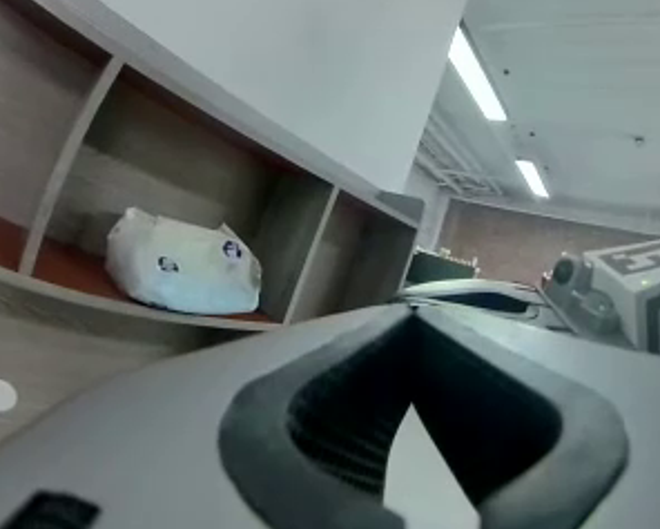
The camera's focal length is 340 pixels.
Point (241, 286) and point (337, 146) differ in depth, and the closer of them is point (241, 286).
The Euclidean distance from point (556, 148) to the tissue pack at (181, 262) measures 343.4 cm.
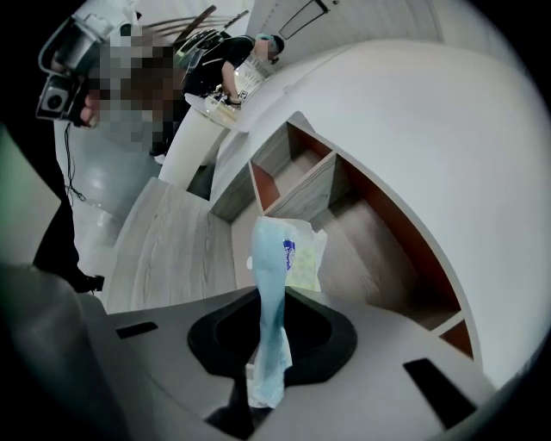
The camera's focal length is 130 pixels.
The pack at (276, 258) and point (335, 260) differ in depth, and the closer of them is the pack at (276, 258).
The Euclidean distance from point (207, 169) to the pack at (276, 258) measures 148.1 cm.
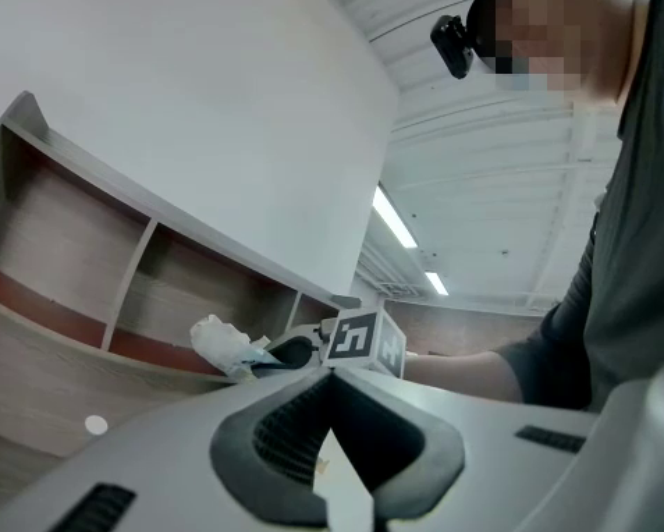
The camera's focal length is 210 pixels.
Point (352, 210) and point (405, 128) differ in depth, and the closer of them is point (352, 210).
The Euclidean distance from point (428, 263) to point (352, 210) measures 298.8 cm.
